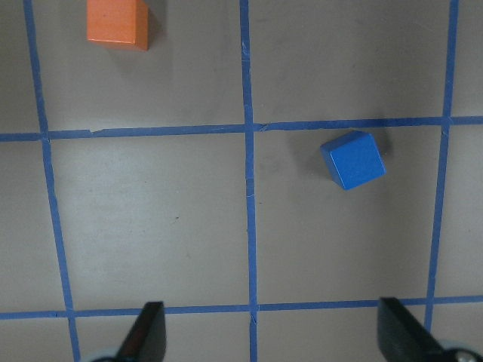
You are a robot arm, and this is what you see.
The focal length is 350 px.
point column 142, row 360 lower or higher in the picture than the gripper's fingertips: lower
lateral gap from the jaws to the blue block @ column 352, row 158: right 4.1 inches
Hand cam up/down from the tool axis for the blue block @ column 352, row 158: up
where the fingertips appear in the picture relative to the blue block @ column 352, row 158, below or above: below
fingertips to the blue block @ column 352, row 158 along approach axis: 8.7 inches
